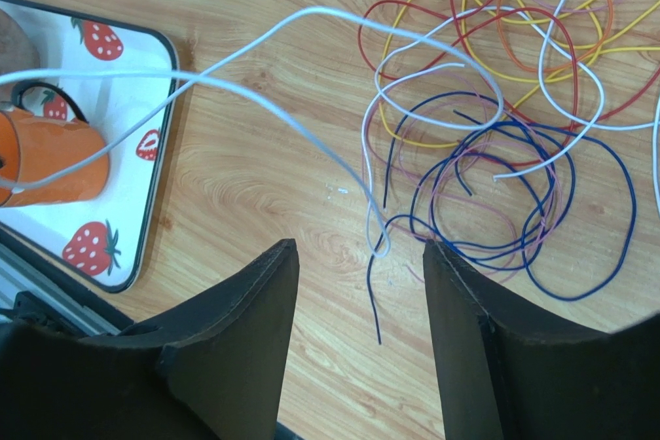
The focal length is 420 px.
Does the strawberry tray at (88, 234) need to move down or up in the image so that it reaches the orange mug at (41, 144)?

up

Quick check: is the strawberry tray at (88, 234) left or right of the hand in the frame?

left

With the wrist camera held in place, toward which side should the orange mug at (41, 144) be moved to centre it horizontally in the image?

right

